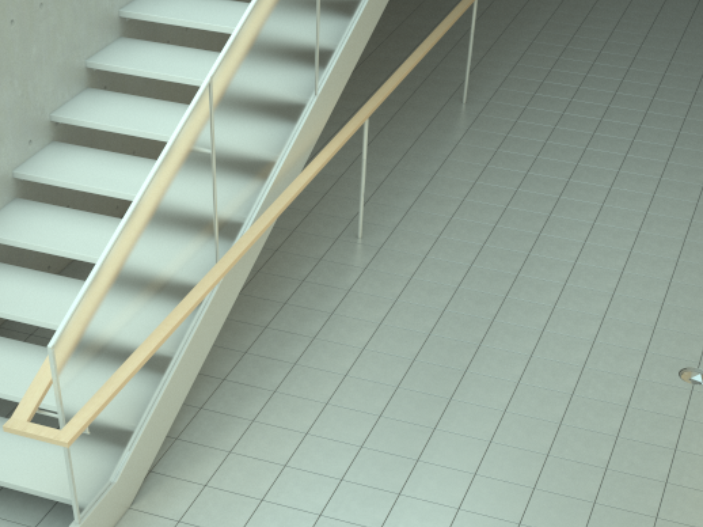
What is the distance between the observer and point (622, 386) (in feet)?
23.1

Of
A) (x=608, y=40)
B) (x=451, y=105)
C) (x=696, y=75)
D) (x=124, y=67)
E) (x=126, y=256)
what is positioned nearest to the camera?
(x=126, y=256)

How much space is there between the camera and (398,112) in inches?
420

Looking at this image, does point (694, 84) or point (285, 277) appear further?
point (694, 84)

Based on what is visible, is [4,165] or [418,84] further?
[418,84]

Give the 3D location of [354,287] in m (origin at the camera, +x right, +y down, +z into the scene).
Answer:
(0.02, 0.16, 7.98)

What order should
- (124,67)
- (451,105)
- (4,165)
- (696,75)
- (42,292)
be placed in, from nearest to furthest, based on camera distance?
(42,292), (4,165), (124,67), (451,105), (696,75)

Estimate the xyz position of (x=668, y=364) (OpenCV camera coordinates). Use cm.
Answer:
(192, 60, 728)

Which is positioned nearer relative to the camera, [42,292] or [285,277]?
[42,292]

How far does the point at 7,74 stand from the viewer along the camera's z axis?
7219 millimetres

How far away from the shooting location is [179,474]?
6.10m

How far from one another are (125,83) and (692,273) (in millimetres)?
4031

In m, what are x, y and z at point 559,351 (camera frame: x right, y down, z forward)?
(1.28, 0.52, 7.37)

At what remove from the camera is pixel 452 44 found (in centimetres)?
1220

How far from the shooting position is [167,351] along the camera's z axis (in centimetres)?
607

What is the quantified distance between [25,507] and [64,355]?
118cm

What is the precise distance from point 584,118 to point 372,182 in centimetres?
225

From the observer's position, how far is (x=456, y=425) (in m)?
6.61

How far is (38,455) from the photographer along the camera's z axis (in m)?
5.91

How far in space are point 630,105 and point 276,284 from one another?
438 centimetres

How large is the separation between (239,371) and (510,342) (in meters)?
1.70

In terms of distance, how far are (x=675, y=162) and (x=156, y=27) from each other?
410cm

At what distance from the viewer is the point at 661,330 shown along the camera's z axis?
7641mm
